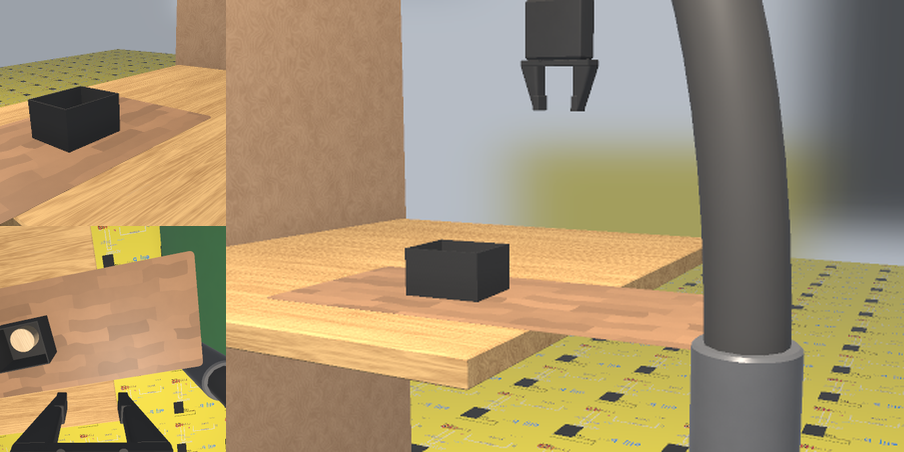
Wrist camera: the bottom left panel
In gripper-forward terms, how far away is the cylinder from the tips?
187 millimeters.
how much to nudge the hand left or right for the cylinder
128 millimeters to the left.
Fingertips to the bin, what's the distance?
275 millimeters.
